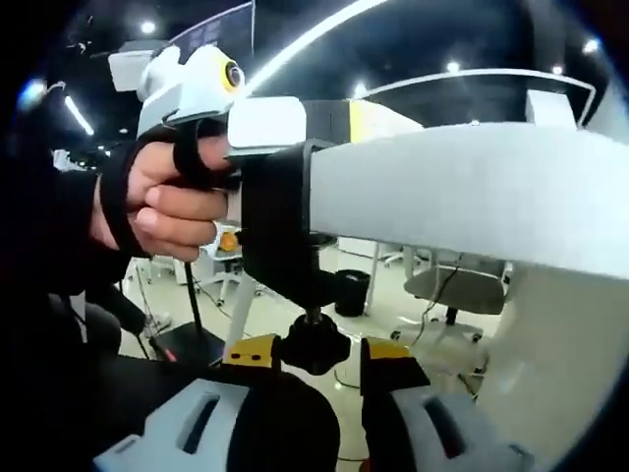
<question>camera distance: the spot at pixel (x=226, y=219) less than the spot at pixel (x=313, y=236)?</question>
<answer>No.</answer>
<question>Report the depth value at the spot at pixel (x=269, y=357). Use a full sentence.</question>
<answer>Looking through the camera, the spot at pixel (x=269, y=357) is about 7.7 centimetres away.</answer>
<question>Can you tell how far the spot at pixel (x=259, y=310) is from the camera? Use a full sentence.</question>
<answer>The camera is separated from the spot at pixel (x=259, y=310) by 143.4 centimetres.</answer>
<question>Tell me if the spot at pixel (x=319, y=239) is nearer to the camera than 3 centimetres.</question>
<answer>No.</answer>
